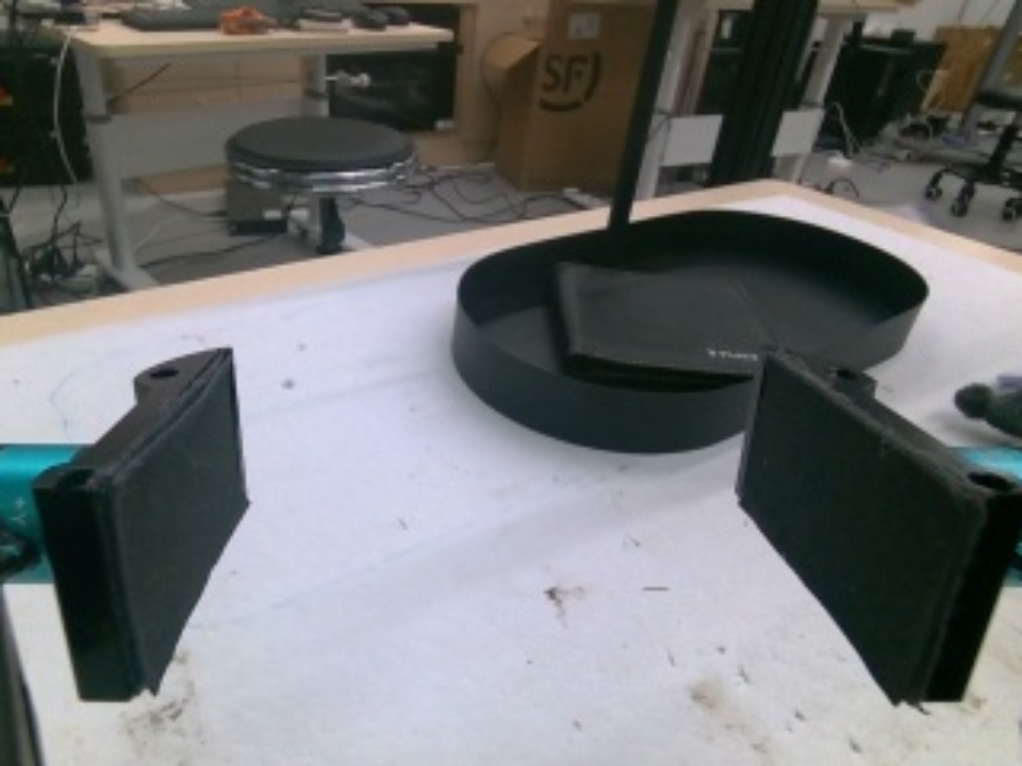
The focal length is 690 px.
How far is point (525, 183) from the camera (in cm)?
258.6
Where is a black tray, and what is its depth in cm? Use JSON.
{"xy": [838, 295], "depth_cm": 42.8}
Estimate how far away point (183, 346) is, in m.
0.34
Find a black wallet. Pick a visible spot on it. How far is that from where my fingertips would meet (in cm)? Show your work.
Where the fingertips would meet: pixel (494, 422), depth: about 11.2 cm
Black wallet: pixel (659, 327), depth: about 34.6 cm
Ahead = object depth - fingertip depth = 34.6 - 11.2 = 23.4 cm
Right of the fingertips: about 10.5 cm
Down from the fingertips: about -3.4 cm
Distance = sqrt(ahead^2 + right^2 + down^2) = sqrt(23.4^2 + 10.5^2 + (-3.4)^2) = 25.9 cm
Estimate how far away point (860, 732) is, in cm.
18.5
